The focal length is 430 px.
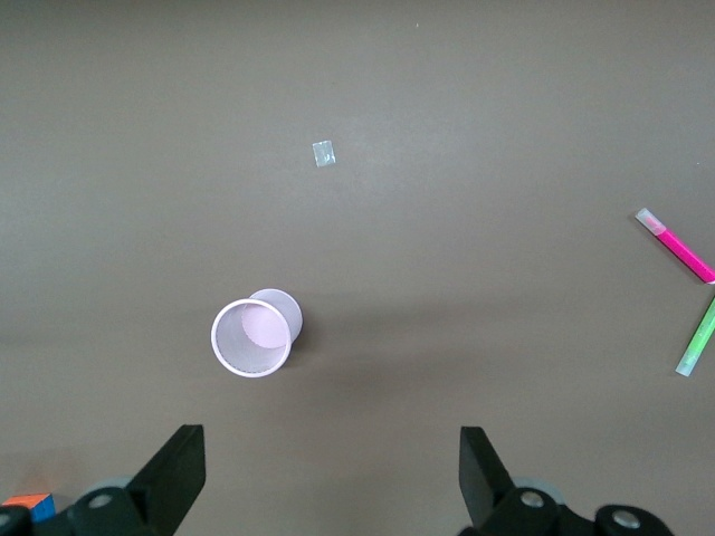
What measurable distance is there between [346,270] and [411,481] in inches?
12.25

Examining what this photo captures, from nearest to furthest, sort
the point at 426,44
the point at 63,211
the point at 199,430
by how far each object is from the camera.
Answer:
the point at 199,430
the point at 426,44
the point at 63,211

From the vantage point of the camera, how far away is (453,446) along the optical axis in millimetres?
592

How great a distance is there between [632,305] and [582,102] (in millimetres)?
263

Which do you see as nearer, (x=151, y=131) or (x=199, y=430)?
(x=199, y=430)

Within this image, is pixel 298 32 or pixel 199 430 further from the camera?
pixel 298 32

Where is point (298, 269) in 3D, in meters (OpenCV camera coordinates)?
(-0.081, -0.004, 0.562)

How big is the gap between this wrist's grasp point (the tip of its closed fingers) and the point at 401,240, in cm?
40.5

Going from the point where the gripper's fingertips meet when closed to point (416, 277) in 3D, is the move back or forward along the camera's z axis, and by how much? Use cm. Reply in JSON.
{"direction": "forward", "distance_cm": 39.3}

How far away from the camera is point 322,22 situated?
514mm

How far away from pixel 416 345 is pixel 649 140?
1.251ft

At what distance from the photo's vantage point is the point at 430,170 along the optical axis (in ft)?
1.758

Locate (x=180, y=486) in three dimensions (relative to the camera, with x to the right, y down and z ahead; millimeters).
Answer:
(-55, 65, 131)

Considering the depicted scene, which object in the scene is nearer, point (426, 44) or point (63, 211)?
point (426, 44)

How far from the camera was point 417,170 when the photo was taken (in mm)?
537

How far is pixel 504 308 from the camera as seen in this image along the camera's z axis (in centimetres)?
55.9

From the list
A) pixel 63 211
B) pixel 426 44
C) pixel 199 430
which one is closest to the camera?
pixel 199 430

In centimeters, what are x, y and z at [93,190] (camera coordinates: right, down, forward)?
(-34.7, -10.7, 55.7)

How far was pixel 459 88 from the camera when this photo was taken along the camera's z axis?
0.519m

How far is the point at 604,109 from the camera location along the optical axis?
0.516m

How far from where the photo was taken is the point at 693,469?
58.2 cm

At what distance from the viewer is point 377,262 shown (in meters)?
0.557

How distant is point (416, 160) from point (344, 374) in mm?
294

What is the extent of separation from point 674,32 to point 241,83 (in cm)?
51.3

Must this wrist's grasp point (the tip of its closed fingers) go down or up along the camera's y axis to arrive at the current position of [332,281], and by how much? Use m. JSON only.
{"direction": "up", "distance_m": 0.050}

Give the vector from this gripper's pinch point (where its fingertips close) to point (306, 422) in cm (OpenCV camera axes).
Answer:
(-6.4, 14.4, 43.1)

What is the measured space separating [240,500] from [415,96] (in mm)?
600
